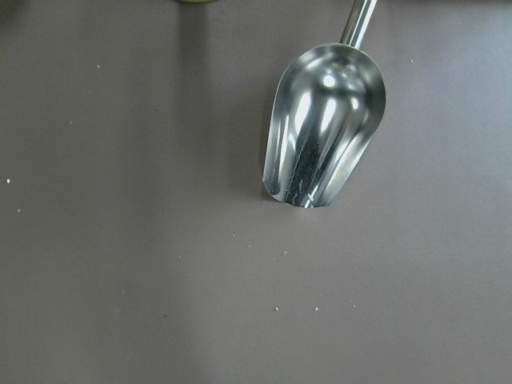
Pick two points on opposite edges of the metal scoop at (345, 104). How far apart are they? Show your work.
True size ~ 9.5 cm
Edges: (277, 92), (383, 111)
Size in pixels = sqrt((383 - 277)**2 + (111 - 92)**2) = 108 px
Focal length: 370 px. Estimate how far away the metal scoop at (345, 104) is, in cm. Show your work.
Depth = focal length * true size / size in pixels = 370 * 9.5 / 108 = 32.5 cm
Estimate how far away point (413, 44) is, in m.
0.369
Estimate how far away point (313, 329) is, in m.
0.364
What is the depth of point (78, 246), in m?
0.340
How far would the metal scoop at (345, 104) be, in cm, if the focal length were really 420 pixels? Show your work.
Depth = focal length * true size / size in pixels = 420 * 9.5 / 108 = 36.9 cm
